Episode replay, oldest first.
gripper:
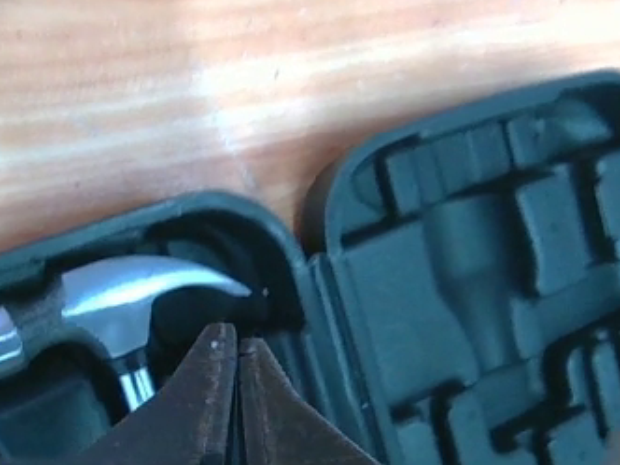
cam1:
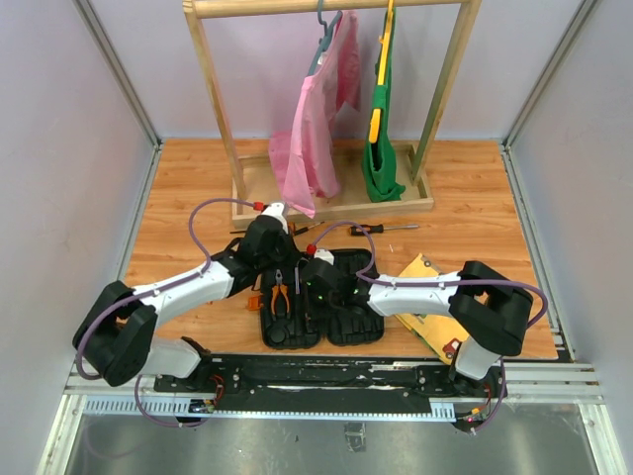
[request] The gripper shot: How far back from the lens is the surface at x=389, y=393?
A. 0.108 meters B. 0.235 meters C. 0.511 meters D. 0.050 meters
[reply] B.
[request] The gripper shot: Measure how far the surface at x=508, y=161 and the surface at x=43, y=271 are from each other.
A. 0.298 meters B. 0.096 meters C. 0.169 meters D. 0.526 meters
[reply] C.
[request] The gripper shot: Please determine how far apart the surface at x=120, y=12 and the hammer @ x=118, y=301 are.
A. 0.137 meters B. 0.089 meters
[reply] B.
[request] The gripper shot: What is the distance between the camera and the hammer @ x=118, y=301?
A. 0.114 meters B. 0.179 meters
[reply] B.
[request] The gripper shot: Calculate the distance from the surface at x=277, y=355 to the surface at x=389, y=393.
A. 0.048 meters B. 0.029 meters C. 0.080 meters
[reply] A.
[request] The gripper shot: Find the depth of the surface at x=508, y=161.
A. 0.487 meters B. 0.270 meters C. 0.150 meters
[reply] B.
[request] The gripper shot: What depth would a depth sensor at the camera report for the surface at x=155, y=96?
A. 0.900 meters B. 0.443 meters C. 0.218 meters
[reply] C.
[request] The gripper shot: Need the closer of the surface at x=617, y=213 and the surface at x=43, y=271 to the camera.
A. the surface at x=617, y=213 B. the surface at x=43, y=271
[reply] B.
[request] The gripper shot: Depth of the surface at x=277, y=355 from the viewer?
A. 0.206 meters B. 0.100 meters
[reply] A.
